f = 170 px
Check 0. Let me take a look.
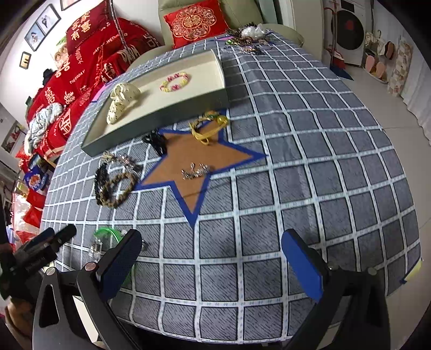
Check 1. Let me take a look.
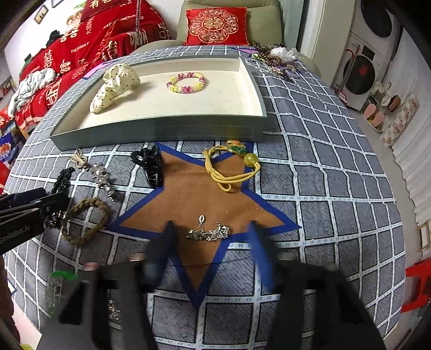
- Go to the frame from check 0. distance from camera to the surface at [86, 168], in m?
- The distance from the camera to the surface at [86, 168] is 0.266m.
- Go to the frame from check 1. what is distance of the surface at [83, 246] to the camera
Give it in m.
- Along the camera's viewing axis, the surface at [83, 246] is 0.112m out.
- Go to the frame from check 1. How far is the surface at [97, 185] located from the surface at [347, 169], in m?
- A straight line from the surface at [97, 185] to the surface at [347, 169] would be 0.293m long.
